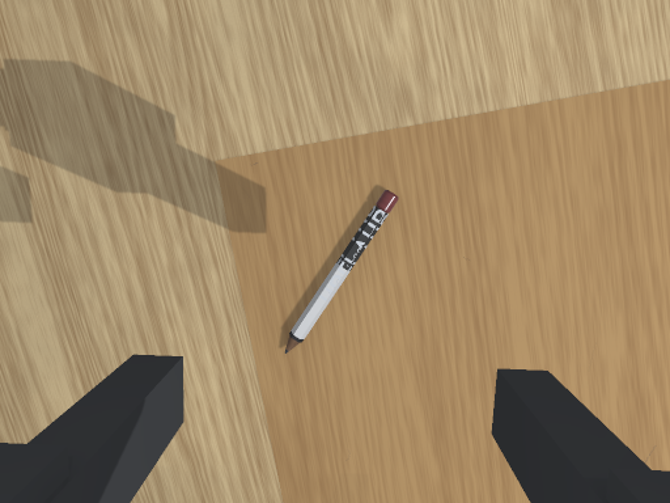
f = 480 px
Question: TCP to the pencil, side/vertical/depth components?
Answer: Right 0.0 inches, then up 0.6 inches, then forward 4.2 inches

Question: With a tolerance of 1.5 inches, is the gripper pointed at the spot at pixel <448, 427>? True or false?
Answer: False

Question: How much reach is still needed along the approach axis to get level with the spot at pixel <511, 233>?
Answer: 4.4 inches

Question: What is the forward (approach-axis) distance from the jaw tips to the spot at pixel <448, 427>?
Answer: 4.4 inches

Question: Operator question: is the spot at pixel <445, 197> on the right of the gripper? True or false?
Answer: True

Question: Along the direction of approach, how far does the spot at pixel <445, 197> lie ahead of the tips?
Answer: 4.5 inches

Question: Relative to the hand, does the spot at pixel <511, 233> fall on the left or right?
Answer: Right

